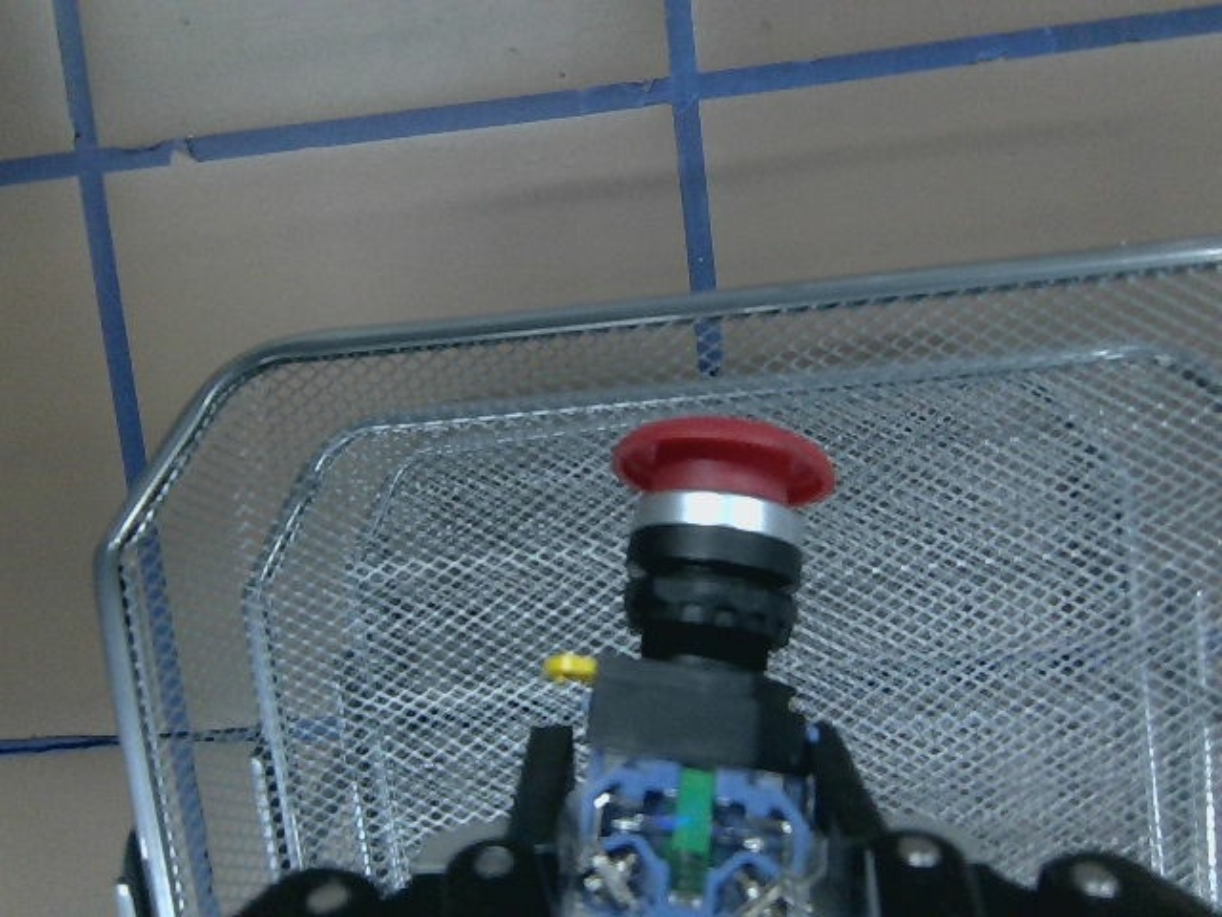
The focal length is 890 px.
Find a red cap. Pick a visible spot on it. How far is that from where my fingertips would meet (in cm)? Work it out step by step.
Where the fingertips would meet: at (680, 778), depth ≈ 16.0 cm
Red cap: at (760, 459), depth ≈ 14.6 cm
Forward = object depth − fingertip depth = 14.6 − 16.0 = -1.4 cm
Right of the fingertips ≈ 1.2 cm
Down from the fingertips ≈ -5.7 cm
Total distance = √(forward² + right² + down²) = √((-1.4)² + 1.2² + (-5.7)²) = 6.0 cm
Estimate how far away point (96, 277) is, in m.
0.359
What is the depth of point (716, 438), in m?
0.143
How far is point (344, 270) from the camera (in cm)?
35.2
